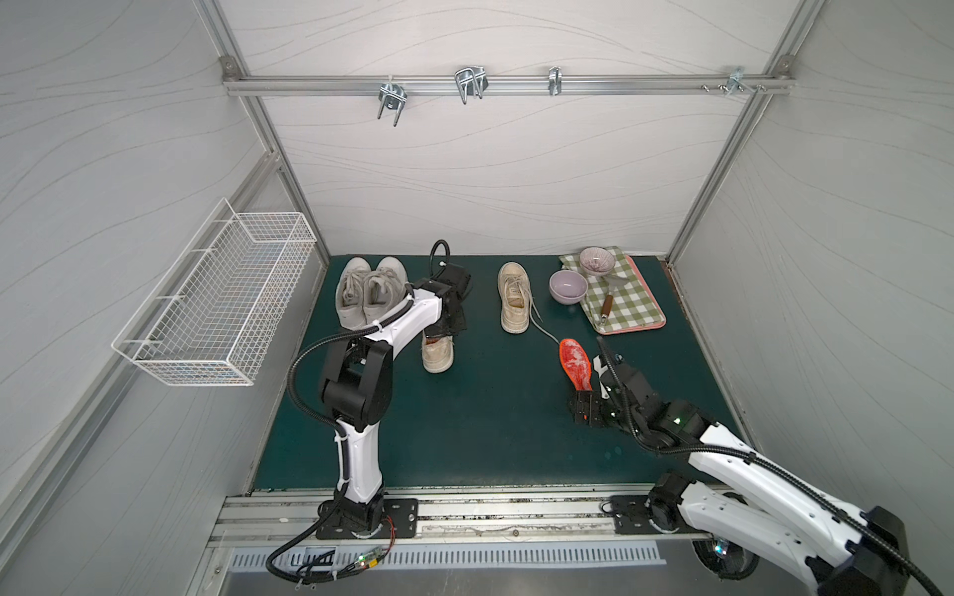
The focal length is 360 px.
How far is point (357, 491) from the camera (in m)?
0.621
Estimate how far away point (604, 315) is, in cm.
106.5
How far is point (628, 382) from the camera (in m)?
0.593
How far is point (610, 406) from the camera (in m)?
0.636
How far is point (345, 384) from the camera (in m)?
0.530
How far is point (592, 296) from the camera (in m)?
1.134
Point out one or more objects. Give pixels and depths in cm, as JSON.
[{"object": "beige sneaker with red insole", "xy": [513, 278], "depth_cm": 107.9}, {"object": "lilac ceramic bowl", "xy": [567, 286], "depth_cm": 112.5}, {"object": "wooden handled metal spatula", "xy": [614, 283], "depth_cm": 113.6}, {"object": "green white checkered cloth", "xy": [624, 308], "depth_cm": 109.6}]
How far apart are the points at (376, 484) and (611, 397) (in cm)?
44.4
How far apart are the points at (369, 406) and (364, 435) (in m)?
0.070
